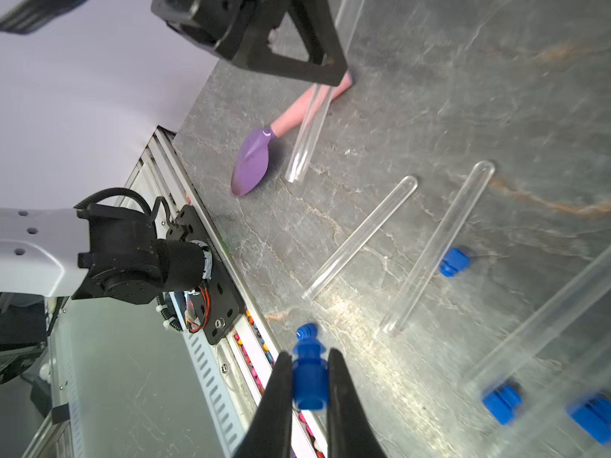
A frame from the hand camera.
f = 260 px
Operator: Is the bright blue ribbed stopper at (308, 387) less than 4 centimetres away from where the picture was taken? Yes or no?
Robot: No.
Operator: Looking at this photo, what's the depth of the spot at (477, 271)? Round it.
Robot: About 20 centimetres.
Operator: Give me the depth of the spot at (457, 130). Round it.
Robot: About 22 centimetres.
